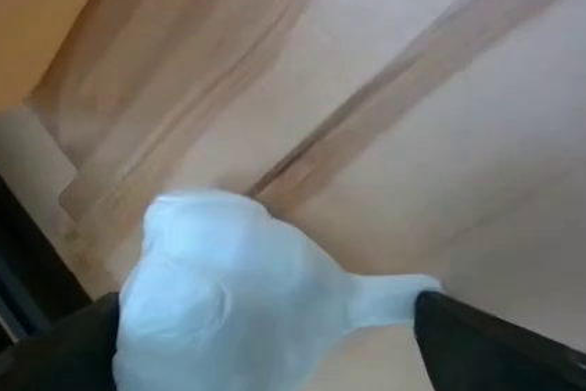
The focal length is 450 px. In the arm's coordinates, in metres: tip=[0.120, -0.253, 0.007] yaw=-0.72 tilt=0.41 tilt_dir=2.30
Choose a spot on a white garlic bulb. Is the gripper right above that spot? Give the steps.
White garlic bulb: pixel (216, 309)
Where the gripper would land: (274, 316)
Offset right in the image ≈ -0.007 m
Offset up in the image ≈ 0.009 m
Image right, in the arm's axes = (cos(yaw), sin(yaw)) = (cos(-0.72), sin(-0.72)) = (0.752, -0.659)
Image up, in the arm's axes = (-sin(yaw), cos(yaw)) = (0.659, 0.752)
Move = offset right * image right + offset up * image up = -0.007 * (0.752, -0.659) + 0.009 * (0.659, 0.752) = (0.001, 0.011) m
Target = tip + move = (0.120, -0.253) + (0.001, 0.011) = (0.121, -0.242) m
Length of the move = sqrt(0.001^2 + 0.011^2) = 0.011 m
Lined up (within 0.02 m)? 0.011 < 0.02, so yes
